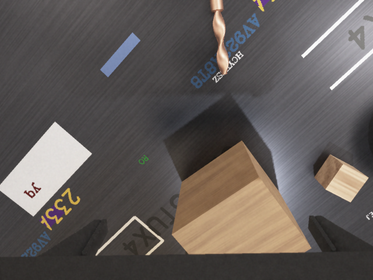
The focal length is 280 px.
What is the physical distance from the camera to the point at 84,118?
0.235 meters

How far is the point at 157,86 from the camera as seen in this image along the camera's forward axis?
0.734 ft

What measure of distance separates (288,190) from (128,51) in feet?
0.571

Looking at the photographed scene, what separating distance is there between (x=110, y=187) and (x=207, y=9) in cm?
16.4

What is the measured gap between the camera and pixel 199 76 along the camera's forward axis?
0.220 meters

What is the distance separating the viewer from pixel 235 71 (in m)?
0.217

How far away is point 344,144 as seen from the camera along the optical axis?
226 mm

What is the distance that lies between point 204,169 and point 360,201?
0.140 meters

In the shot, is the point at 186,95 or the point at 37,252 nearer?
the point at 186,95

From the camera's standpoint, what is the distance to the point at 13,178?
25.3 cm

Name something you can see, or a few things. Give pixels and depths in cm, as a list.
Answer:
- block (235, 210): 16.3 cm

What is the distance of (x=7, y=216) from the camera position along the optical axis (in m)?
0.263

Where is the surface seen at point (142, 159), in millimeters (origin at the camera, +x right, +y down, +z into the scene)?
(-37, 16, 241)

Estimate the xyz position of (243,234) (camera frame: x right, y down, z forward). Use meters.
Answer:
(0.034, 0.056, 0.167)

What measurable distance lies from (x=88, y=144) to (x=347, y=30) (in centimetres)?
22.0

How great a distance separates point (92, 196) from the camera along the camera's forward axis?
0.253m
